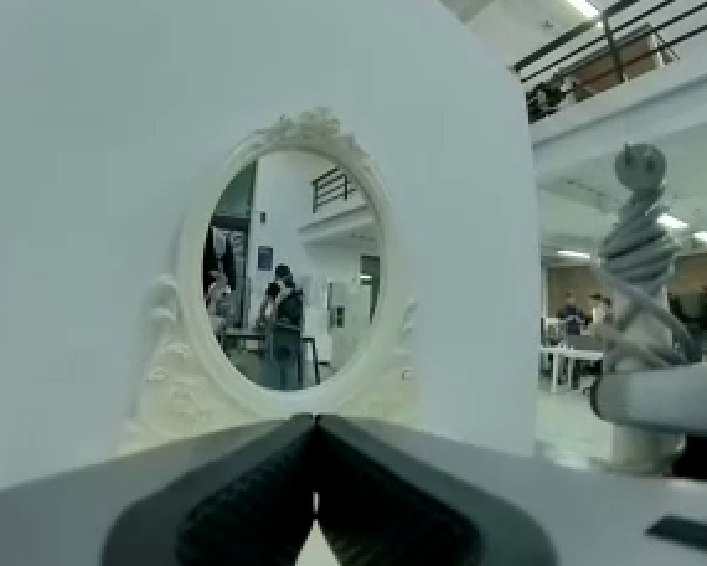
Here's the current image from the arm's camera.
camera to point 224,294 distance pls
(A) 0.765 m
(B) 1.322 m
(A)
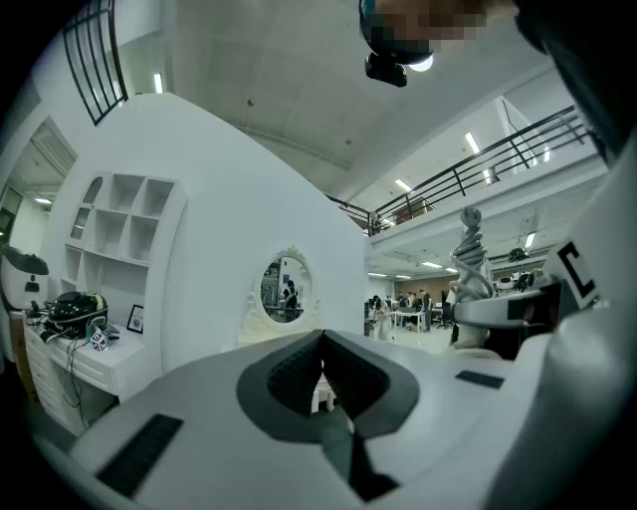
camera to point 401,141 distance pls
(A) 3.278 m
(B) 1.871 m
(A)
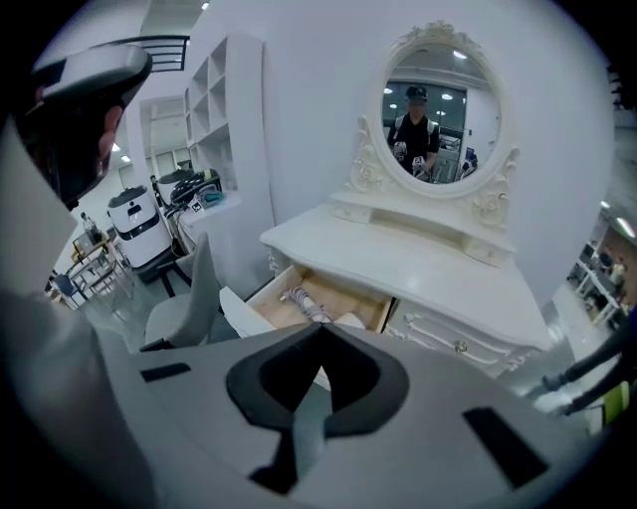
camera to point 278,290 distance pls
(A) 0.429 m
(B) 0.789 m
(A)
